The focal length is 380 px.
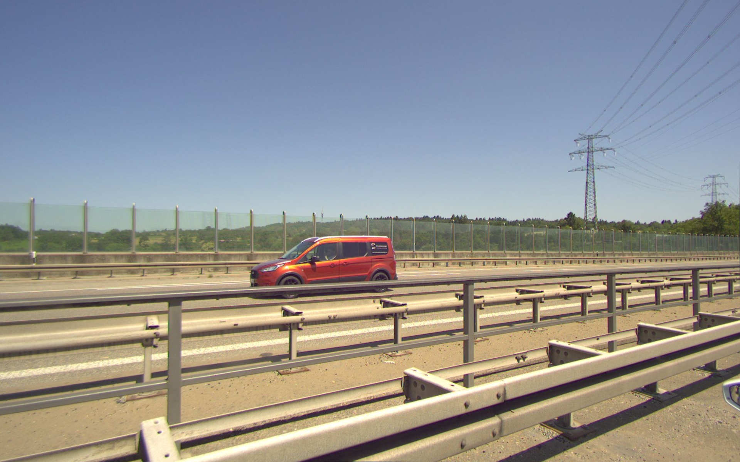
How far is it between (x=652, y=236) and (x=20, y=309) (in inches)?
2321

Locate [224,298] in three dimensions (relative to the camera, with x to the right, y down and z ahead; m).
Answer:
(-4.09, 1.71, 10.43)

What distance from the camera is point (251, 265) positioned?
71.5 feet

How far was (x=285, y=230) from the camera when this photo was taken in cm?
2368

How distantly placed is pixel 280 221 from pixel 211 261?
4.93 meters

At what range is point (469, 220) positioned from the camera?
31.9 metres

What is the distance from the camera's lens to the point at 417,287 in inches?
523

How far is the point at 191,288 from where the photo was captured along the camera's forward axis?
13.0m

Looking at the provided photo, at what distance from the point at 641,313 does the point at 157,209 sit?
21.2 meters

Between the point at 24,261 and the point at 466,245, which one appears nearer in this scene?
the point at 24,261

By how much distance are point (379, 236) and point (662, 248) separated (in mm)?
52604

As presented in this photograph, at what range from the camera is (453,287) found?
1285 cm

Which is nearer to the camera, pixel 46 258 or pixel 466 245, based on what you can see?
pixel 46 258

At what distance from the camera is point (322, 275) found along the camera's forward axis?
12162 millimetres

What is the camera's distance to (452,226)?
101 ft

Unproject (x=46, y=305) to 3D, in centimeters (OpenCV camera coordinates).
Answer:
(-794, 167, 923)

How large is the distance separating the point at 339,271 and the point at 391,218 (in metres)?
16.3

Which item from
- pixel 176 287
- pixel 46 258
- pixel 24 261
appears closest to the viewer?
pixel 176 287

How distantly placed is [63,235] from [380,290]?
643 inches

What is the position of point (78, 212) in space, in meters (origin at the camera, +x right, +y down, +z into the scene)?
(-14.32, -1.01, 18.45)

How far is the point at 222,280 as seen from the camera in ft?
54.6

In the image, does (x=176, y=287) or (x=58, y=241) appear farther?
(x=58, y=241)

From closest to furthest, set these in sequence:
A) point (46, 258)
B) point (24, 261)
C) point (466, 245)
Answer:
1. point (24, 261)
2. point (46, 258)
3. point (466, 245)
